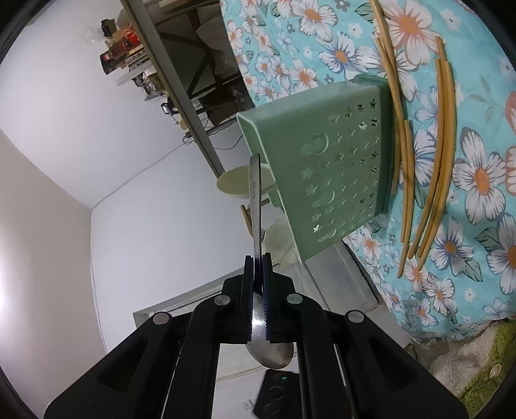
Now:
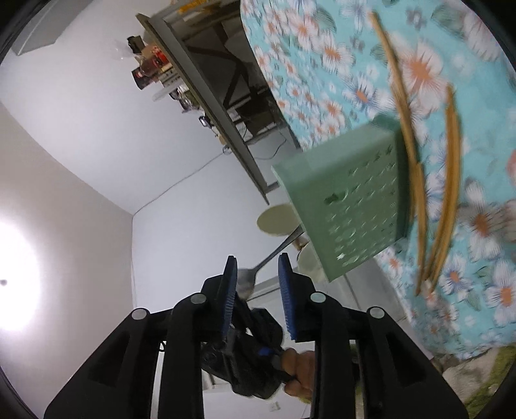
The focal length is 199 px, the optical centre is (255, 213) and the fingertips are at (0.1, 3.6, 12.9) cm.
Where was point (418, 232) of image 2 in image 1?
[403, 201]
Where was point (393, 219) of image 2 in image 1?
[374, 189]
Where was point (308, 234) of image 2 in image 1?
[280, 194]
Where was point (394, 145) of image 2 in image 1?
[378, 100]
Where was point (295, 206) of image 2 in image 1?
[266, 152]
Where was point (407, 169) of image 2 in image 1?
[392, 130]
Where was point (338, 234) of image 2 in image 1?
[315, 197]
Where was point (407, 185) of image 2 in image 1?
[391, 149]
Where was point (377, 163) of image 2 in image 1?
[360, 115]
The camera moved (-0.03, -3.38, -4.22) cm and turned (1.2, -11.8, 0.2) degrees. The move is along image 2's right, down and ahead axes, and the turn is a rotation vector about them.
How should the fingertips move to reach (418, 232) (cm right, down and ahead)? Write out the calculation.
In image 1: (403, 201)
Lens distortion: too large to triangulate
Depth by eye ≈ 18.8 cm
Right of the camera ≈ 20.5 cm
Down from the camera ≈ 2.4 cm
From the fingertips = (right, down, depth) - fingertips = (20.5, 2.4, 18.8) - (0.1, 3.6, 12.9) = (20.4, -1.2, 5.9) cm
Between the fingers? no
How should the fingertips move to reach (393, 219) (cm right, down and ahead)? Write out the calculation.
In image 1: (374, 189)
Lens distortion: too large to triangulate
Depth by eye ≈ 21.3 cm
Right of the camera ≈ 18.0 cm
Down from the camera ≈ 0.8 cm
From the fingertips = (right, down, depth) - fingertips = (18.0, 0.8, 21.3) - (0.1, 3.6, 12.9) = (17.9, -2.8, 8.4) cm
Between the fingers? no
